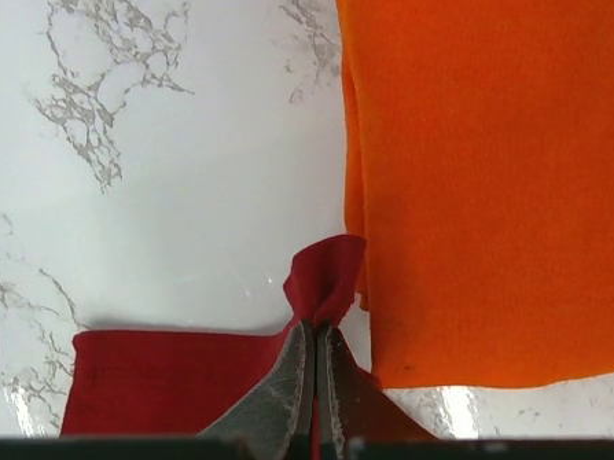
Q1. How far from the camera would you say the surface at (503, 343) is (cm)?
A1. The depth is 16.9 centimetres.

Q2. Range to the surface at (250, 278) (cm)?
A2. I'd say 22.7 centimetres.

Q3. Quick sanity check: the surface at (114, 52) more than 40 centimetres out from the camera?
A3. No.

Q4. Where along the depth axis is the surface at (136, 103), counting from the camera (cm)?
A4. 23.0 centimetres or so.

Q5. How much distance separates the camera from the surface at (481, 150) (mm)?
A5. Around 159 millimetres.

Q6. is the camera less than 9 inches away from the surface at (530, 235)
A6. Yes.

